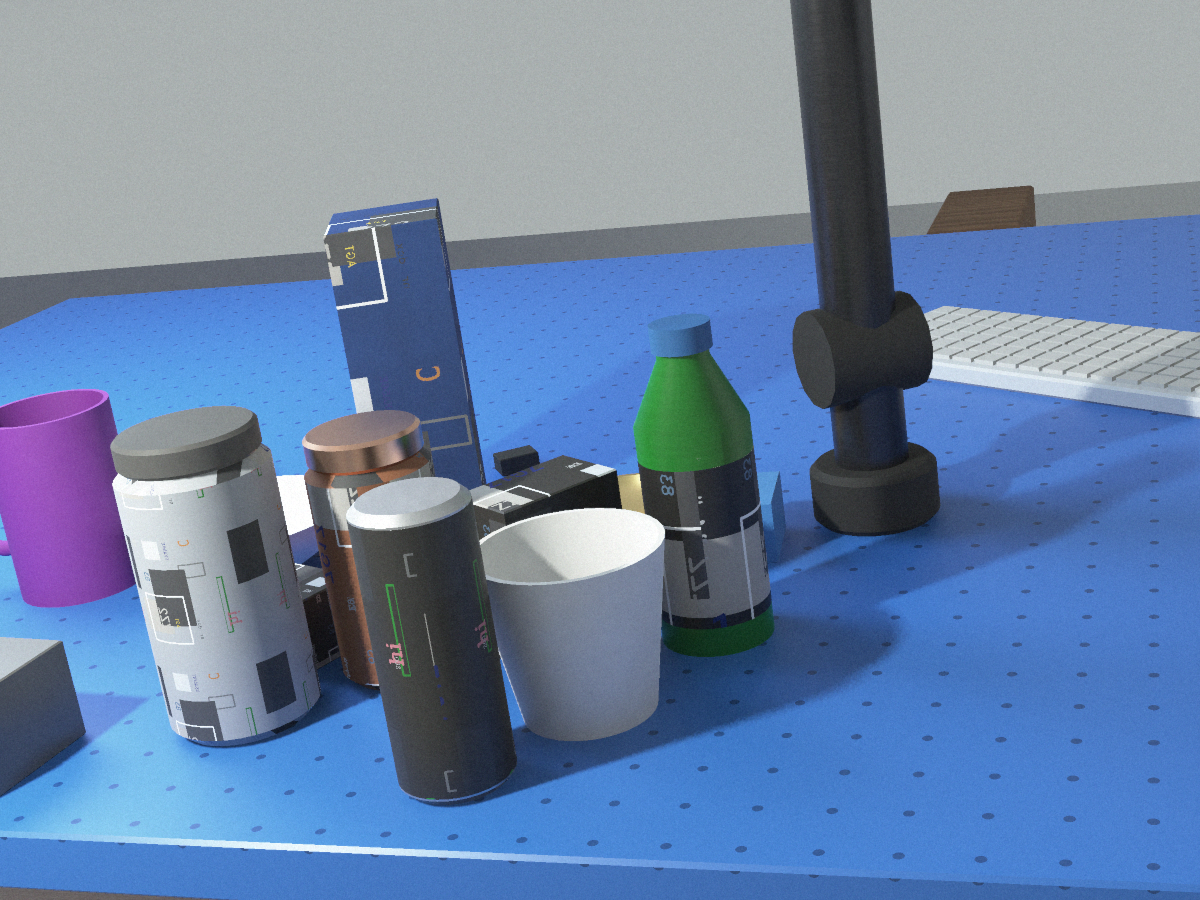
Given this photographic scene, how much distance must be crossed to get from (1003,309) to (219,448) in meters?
0.79

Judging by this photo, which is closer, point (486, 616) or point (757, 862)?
point (757, 862)

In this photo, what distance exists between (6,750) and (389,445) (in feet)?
0.75

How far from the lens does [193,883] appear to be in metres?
0.74

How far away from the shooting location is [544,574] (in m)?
0.82

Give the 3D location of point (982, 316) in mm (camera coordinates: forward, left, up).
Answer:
(1301, -292, 102)

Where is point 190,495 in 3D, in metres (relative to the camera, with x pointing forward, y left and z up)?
(0.772, 0.186, -0.021)

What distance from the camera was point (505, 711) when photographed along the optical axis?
2.420 feet

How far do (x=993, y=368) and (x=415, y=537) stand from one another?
1.990 feet

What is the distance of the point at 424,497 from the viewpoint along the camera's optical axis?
707 mm

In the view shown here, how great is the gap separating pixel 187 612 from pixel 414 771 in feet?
0.47

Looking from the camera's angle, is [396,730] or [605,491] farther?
[605,491]

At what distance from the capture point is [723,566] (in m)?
0.82

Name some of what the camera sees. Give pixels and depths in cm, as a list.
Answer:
- keyboard [1068, 359]: 116.5 cm
- box [405, 327]: 100.5 cm

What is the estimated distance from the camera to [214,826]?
2.439 feet

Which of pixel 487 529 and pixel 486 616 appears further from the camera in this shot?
pixel 487 529

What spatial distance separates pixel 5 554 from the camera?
1.06 metres

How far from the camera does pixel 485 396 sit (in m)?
1.35
